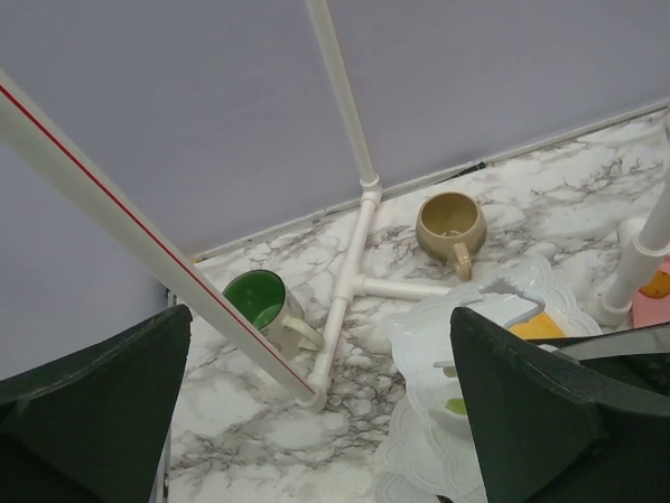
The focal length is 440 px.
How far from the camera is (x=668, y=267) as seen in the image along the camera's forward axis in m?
0.582

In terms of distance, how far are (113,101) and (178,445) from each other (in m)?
0.493

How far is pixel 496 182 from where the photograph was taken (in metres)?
0.747

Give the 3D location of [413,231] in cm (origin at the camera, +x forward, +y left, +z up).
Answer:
(73.6, -13.2, 3.3)

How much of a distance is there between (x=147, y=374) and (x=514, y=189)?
71.7cm

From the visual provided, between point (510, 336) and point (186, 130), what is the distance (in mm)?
630

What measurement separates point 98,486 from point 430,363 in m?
0.283

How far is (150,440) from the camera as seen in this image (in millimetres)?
117

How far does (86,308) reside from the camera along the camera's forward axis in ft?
2.077

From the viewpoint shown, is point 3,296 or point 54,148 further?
point 3,296

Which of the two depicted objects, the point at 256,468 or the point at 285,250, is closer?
the point at 256,468

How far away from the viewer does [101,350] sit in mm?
102

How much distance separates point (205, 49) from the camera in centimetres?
56.3

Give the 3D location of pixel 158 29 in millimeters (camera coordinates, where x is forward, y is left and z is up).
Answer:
(535, 214, 269)

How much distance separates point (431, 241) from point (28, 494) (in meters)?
0.584

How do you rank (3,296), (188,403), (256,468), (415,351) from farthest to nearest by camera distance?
(188,403) → (256,468) → (3,296) → (415,351)

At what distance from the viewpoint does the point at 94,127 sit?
0.619 m

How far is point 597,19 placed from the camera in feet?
2.033

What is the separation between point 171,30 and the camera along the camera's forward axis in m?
0.538

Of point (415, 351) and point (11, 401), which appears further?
point (415, 351)

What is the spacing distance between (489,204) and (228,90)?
0.444m

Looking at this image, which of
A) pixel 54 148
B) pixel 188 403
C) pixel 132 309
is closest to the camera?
pixel 54 148

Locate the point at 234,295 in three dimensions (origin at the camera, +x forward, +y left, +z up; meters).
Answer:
(0.637, 0.145, -0.063)
